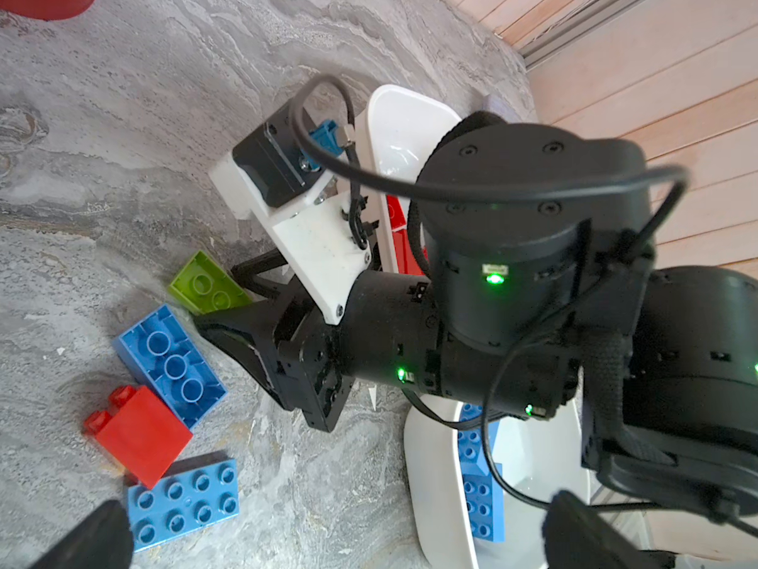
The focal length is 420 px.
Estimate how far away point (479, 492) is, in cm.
39.9
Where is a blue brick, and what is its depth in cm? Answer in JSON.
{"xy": [191, 499], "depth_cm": 24.6}
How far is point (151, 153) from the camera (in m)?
0.282
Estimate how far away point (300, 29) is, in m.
0.404
